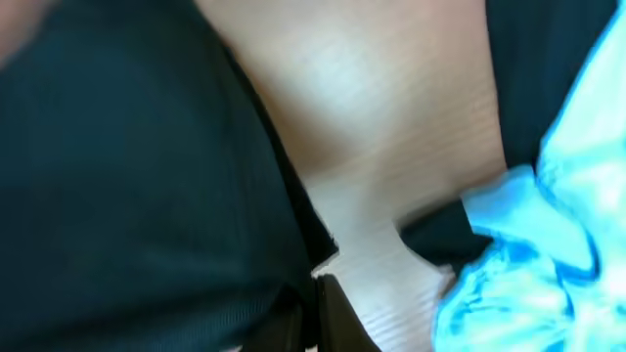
Q: Depth estimate for the surface at <433, 111>, please. Answer in millimeters.
A: Approximately 303 mm.
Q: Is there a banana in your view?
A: No, there is no banana in view.
Q: What is the depth value of the point at <373, 108>, in millimeters?
A: The camera is 313 mm from the point at <373, 108>.
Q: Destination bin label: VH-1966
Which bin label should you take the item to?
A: VH-1966
Q: Compare the surface at <320, 294> with the light blue garment at <549, 243>: which one is closer to the camera?
A: The surface at <320, 294>.
Q: Can you tell me which is farther away, the surface at <542, 232> or the surface at <513, 310>?
A: It's the surface at <513, 310>.
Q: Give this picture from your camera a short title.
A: Dark and Blue Fabrics, Blurred
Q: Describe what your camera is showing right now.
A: A blurry close-up shows dark fabric on the left, bright light blue fabric with some dark material on the right, and a pale, shiny surface between them.
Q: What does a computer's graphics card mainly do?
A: It processes and renders images so they can be shown on a display.
